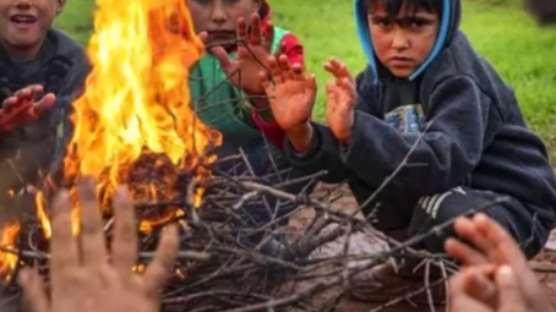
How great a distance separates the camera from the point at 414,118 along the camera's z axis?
11.7 ft

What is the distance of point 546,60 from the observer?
905 cm

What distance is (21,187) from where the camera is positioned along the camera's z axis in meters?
2.80

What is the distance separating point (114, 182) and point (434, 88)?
128 centimetres

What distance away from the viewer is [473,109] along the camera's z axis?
338 centimetres

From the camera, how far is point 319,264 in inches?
98.1

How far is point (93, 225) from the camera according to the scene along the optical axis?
1587mm

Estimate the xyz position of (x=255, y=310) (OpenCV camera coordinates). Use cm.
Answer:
(-5, 36, 222)

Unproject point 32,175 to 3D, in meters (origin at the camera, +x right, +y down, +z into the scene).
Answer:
(-0.81, 0.06, 3.08)

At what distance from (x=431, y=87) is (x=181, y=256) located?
62.7 inches

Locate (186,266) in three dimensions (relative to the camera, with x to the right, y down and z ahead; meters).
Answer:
(-0.23, 0.28, 2.41)

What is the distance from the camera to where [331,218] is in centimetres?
280

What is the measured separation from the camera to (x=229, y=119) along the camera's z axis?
407cm

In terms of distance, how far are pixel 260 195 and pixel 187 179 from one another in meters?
0.26

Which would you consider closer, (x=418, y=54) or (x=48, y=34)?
(x=418, y=54)

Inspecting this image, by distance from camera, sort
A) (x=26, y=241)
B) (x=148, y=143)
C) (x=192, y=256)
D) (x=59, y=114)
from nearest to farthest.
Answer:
(x=192, y=256) < (x=26, y=241) < (x=148, y=143) < (x=59, y=114)

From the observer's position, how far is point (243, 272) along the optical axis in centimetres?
245

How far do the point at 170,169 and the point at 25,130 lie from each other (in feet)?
3.84

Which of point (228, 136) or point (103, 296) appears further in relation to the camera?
point (228, 136)

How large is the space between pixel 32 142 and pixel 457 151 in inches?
65.7

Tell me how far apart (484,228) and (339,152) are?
5.18 ft

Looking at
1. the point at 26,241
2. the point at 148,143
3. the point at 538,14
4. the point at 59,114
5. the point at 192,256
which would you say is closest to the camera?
the point at 538,14

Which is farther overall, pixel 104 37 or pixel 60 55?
pixel 60 55
